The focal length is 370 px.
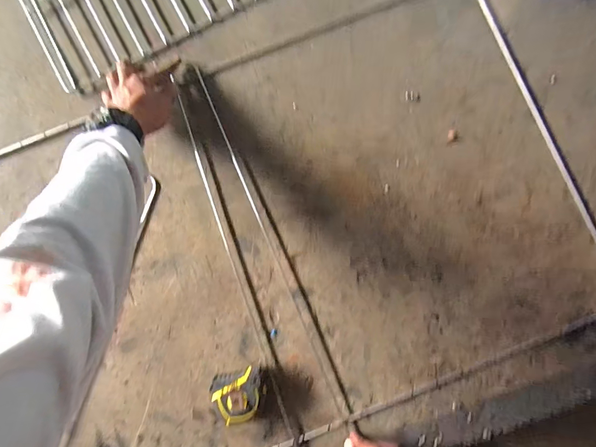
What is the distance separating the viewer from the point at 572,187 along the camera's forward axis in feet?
1.808

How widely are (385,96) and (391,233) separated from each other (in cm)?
20.9

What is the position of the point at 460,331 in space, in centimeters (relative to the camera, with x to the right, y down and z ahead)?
(23.4, 15.6, 52.3)

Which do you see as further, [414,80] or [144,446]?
[414,80]

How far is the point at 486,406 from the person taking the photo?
1.670 ft

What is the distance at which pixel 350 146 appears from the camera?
1.850 feet

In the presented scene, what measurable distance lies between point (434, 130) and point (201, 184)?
1.183ft

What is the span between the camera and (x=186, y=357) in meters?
0.521

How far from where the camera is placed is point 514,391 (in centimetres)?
51.4

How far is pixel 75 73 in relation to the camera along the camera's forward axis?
0.587 metres

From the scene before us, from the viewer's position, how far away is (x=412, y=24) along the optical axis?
0.589 meters

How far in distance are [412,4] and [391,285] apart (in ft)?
1.417

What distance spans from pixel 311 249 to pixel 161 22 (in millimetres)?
428

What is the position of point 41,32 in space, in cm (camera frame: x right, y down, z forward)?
(-40.1, -29.7, 59.8)

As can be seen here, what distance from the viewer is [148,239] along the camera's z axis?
54.8cm

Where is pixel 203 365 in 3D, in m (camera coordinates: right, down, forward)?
(-0.135, 0.205, 0.518)

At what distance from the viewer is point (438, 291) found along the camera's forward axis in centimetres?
53.3

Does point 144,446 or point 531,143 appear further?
point 531,143

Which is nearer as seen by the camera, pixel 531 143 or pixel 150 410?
pixel 150 410

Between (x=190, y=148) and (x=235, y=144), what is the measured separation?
0.068 meters

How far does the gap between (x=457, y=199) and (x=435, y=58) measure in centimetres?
21.9
